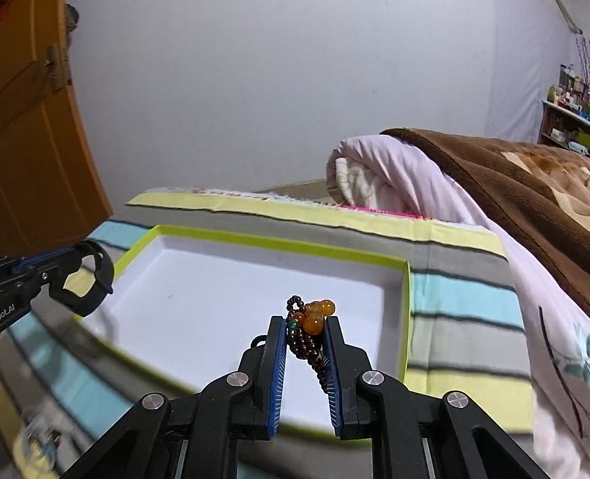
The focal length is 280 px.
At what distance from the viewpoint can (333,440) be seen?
0.465 feet

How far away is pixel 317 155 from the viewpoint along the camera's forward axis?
128.8 cm

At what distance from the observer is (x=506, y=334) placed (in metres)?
0.180

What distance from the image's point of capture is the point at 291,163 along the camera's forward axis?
129.0cm

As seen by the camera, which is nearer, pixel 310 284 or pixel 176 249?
pixel 310 284

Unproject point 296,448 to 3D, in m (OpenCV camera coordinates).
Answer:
(0.000, 0.132, 0.140)

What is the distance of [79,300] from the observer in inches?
5.41

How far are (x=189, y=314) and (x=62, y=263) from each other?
0.123 metres

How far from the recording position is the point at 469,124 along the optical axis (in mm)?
1300

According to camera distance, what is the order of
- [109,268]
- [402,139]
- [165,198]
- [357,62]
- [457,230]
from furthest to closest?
[357,62], [402,139], [165,198], [457,230], [109,268]

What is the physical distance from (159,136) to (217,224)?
1.005 metres

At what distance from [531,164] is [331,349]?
2.505 ft

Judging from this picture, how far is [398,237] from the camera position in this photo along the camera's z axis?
29.9 cm

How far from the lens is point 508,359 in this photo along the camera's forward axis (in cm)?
16.1

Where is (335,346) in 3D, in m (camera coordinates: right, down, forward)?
(0.014, 0.036, 0.089)

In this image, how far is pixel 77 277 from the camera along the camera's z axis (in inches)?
11.14

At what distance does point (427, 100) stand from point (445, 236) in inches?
49.39

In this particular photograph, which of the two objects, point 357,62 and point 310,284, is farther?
point 357,62

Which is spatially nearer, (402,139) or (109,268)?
(109,268)

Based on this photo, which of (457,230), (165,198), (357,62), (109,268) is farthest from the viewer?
(357,62)

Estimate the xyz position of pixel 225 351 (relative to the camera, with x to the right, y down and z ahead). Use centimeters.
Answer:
(-5.5, 8.8, 20.2)

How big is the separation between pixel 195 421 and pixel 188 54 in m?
1.253

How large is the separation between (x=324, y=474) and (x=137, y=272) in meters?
0.268
